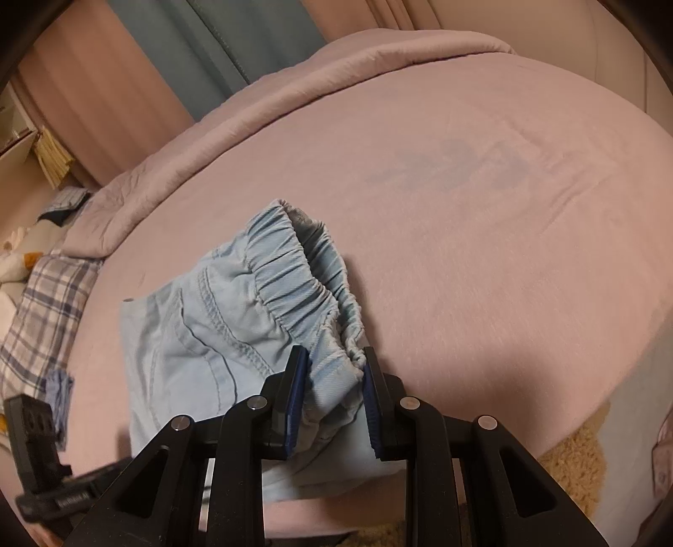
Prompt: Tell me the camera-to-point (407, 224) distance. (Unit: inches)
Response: Around 7.0 inches

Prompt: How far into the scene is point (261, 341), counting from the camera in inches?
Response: Around 5.8 inches

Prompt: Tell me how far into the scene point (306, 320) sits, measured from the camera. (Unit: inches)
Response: Around 5.2 inches

